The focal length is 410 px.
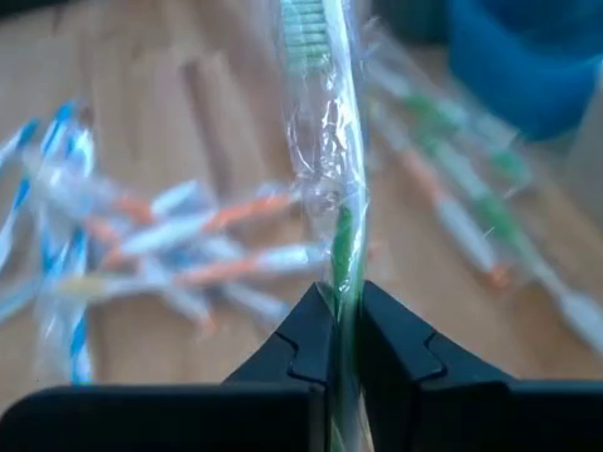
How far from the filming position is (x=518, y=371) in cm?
20.2

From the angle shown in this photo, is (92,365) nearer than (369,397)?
No

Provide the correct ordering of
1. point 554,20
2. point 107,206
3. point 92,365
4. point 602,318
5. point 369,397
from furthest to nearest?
1. point 554,20
2. point 107,206
3. point 92,365
4. point 602,318
5. point 369,397

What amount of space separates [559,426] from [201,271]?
22.1cm

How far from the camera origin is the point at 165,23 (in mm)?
452

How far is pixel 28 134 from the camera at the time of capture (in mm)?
364

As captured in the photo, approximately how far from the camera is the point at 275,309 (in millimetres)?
237

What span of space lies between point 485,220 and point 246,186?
0.16 m

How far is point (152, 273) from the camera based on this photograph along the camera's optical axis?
0.782ft

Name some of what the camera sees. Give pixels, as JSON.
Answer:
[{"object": "green toothbrush", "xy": [331, 163]}]

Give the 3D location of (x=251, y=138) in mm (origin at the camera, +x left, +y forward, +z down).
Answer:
(40, 328, -70)

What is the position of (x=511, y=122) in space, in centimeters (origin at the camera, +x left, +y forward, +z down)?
(-14.8, 28.3, -7.3)

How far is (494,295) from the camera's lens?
225 mm

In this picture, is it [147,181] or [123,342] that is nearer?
[123,342]

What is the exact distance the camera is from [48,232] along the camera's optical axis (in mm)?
272

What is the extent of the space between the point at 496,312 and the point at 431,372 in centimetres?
18.5

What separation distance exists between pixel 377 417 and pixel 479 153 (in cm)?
24.2

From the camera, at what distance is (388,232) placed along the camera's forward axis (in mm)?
259
